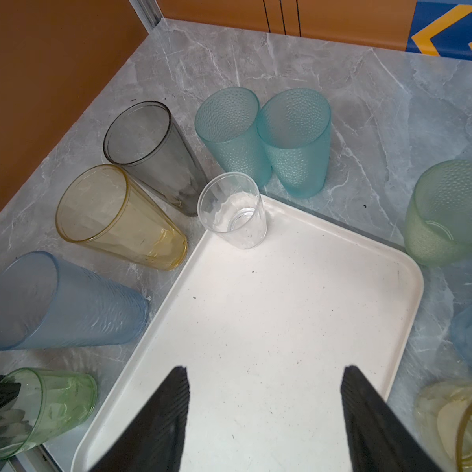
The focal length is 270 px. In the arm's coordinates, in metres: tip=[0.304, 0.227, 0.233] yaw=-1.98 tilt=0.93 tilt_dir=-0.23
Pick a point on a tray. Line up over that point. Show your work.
Tray: at (292, 308)
Going straight down, the gripper lands at: (314, 367)
Offset right in the image ~ -0.022 m
Offset up in the image ~ 0.058 m
Image right, in the arm's axes = (cos(yaw), sin(yaw)) = (cos(-1.98), sin(-1.98)) = (-0.398, -0.917)
Image up, in the arm's axes = (-sin(yaw), cos(yaw)) = (0.917, -0.398)
Move = offset right * image right + offset up * image up = -0.022 * (-0.398, -0.917) + 0.058 * (0.917, -0.398) = (0.062, -0.003) m
Goal = tip + move = (0.304, 0.227) + (0.062, -0.003) = (0.366, 0.224) m
Distance to move = sqrt(0.062**2 + (-0.003)**2) = 0.062 m
Lined up already (within 0.02 m)? 0.062 >= 0.02, so no
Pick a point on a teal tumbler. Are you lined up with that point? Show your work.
Teal tumbler: at (307, 146)
Going straight down, the gripper lands at: (314, 367)
Offset right in the image ~ 0.017 m, ignoring height (the point only appears left of the landing spot because of the viewpoint)
Offset up in the image ~ 0.185 m
Image right, in the arm's axes = (cos(yaw), sin(yaw)) = (cos(-1.98), sin(-1.98)) = (-0.398, -0.917)
Image up, in the arm's axes = (-sin(yaw), cos(yaw)) = (0.917, -0.398)
Move = offset right * image right + offset up * image up = 0.017 * (-0.398, -0.917) + 0.185 * (0.917, -0.398) = (0.163, -0.089) m
Goal = tip + move = (0.304, 0.227) + (0.163, -0.089) = (0.467, 0.138) m
Distance to move = sqrt(0.163**2 + (-0.089)**2) = 0.186 m
Lined up (within 0.02 m)? 0.186 >= 0.02, so no
